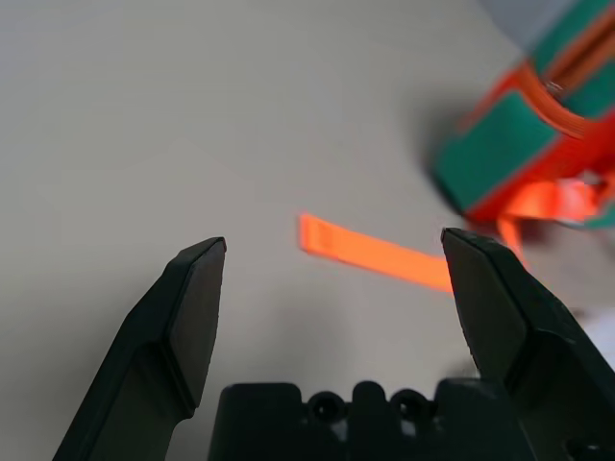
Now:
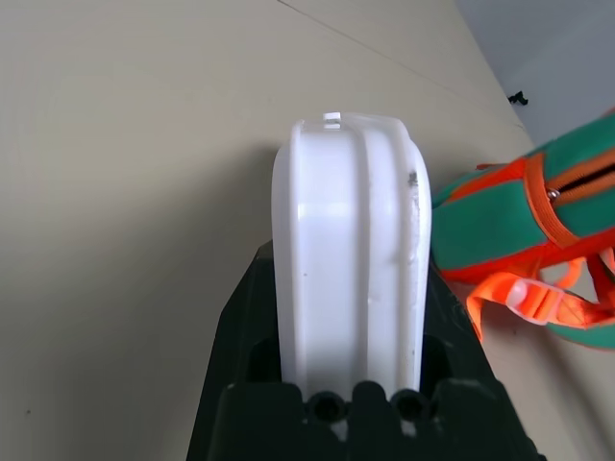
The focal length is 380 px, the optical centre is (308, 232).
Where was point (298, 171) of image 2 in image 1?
moved
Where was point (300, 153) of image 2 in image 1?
moved
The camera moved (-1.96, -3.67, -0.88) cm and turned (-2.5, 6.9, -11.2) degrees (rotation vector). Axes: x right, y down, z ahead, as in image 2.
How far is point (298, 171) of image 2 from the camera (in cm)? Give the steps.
Same point in image 1: it moved, so can't triangulate
Depth ≈ 7.0 cm
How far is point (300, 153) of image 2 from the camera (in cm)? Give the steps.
Same point in image 1: it moved, so can't triangulate
Depth ≈ 7.1 cm
